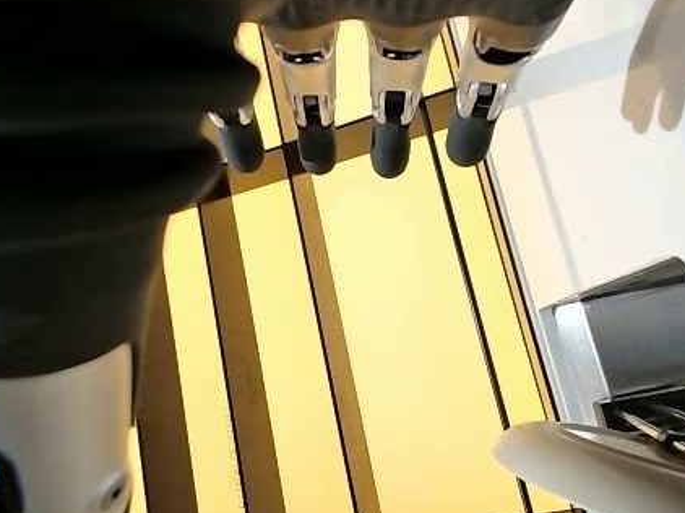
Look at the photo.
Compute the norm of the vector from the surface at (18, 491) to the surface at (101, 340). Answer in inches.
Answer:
1.0 in
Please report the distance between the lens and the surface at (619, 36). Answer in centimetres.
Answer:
20.4 cm
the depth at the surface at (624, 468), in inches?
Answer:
9.8 in
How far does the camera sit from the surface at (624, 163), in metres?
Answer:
0.227 m
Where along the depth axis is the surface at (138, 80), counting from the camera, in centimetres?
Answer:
5.3 cm
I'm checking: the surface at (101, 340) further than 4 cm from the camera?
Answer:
yes
